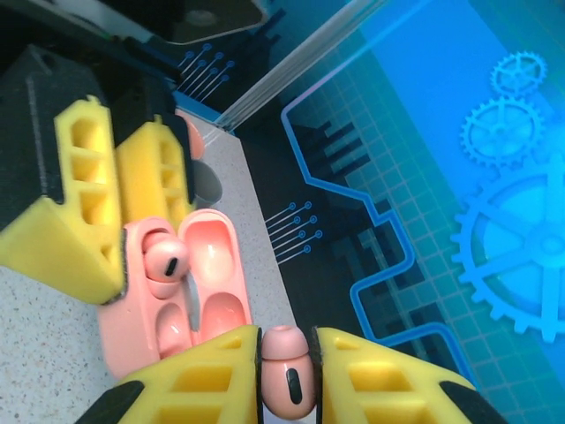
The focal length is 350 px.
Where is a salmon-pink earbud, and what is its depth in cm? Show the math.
Pixel: (165, 253)
Endpoints: (164, 233), (166, 282)
Apparent size = √((166 - 164)² + (282 - 233)²) = 49 px
Real size ≈ 1.7 cm
Distance from the camera = focal length · real size / apparent size = 350 · 1.7 / 49 = 12.1 cm
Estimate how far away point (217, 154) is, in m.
0.834
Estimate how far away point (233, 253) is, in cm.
12.8
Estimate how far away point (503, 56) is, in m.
0.618
